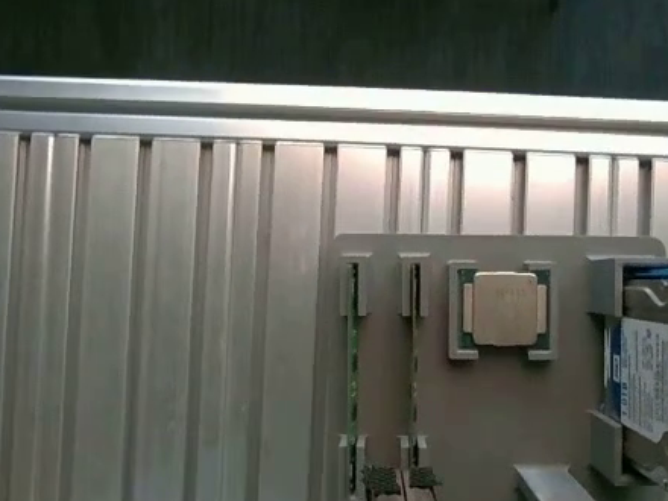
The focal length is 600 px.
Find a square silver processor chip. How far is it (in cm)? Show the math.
Pixel: (504, 296)
Opposite edges: (465, 308), (538, 308)
Size in pixels = 538 - 465 = 73 px
True size: about 4.3 cm
Distance = focal length * true size / size in pixels = 600 * 4.3 / 73 = 35.3 cm
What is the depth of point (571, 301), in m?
0.368
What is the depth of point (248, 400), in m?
0.374
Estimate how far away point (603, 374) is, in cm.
36.6
